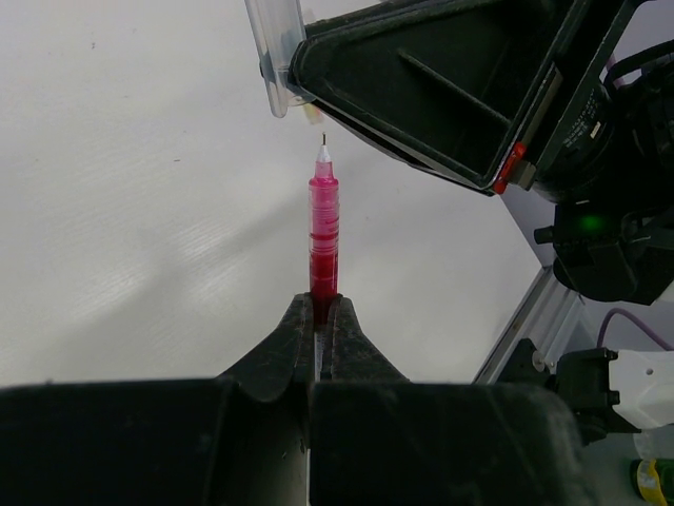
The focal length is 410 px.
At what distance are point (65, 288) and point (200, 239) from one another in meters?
0.107

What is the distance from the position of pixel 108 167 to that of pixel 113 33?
0.443 ft

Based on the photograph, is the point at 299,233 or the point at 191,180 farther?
the point at 299,233

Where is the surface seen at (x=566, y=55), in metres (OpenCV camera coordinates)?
(0.083, -0.075, 0.150)

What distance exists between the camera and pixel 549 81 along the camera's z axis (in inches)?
5.87

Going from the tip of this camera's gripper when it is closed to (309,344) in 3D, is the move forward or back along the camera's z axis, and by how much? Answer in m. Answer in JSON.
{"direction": "back", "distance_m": 0.052}

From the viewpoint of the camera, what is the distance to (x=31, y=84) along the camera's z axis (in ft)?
1.036

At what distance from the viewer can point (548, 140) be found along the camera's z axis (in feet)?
0.504

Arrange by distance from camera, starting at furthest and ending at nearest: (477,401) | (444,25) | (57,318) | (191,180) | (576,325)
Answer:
1. (576,325)
2. (191,180)
3. (57,318)
4. (444,25)
5. (477,401)

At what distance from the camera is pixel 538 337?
0.613 meters

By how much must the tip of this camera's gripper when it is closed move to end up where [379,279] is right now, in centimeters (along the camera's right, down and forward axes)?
(5.1, 0.7, 31.8)

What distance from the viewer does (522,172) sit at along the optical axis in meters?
0.154

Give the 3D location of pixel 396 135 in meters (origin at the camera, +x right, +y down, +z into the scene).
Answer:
(0.019, -0.041, 0.137)

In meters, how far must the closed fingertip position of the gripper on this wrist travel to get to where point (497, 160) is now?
0.082

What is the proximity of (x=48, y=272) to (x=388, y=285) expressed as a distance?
1.048 feet

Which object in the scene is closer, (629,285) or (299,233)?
(629,285)

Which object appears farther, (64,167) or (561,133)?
(64,167)

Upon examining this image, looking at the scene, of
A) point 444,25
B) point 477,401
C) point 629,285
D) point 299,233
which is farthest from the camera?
point 299,233

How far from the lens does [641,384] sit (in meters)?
0.390

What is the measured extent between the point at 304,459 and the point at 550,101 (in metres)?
0.152

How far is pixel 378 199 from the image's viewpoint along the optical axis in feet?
1.654

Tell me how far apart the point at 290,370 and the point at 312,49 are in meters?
0.086

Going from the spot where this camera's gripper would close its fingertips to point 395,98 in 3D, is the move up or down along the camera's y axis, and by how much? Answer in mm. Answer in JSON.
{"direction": "up", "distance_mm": 68}

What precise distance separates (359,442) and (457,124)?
0.457ft

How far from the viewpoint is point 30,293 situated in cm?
27.7

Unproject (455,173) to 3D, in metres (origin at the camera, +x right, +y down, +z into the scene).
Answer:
(0.042, -0.031, 0.151)

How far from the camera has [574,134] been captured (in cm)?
18.3
